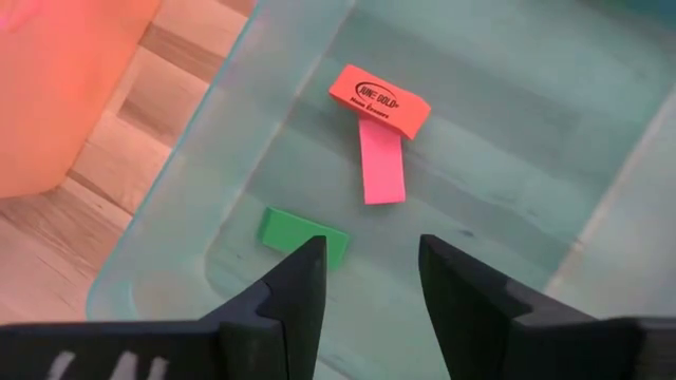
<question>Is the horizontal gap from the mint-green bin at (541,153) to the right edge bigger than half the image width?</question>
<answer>no</answer>
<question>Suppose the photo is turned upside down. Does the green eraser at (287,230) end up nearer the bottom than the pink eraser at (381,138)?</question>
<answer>no</answer>
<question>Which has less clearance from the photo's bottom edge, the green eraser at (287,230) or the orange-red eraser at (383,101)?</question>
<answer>the green eraser</answer>
